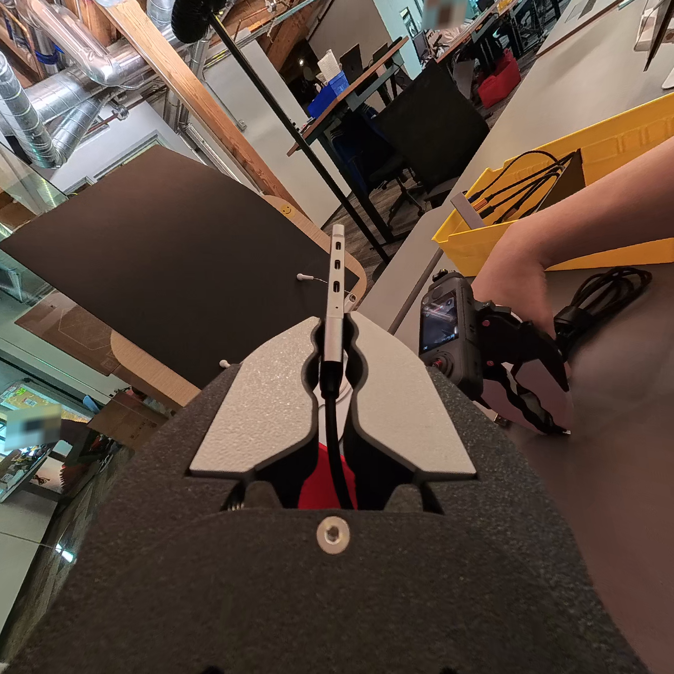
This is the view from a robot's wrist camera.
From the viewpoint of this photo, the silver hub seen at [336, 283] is 0.14 meters away.
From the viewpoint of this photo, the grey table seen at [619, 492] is 0.23 meters away.
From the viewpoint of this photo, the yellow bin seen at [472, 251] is 0.46 meters away.
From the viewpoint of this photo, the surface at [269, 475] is 0.07 meters away.
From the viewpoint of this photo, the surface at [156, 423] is 2.80 meters away.
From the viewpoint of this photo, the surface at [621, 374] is 0.28 meters away.
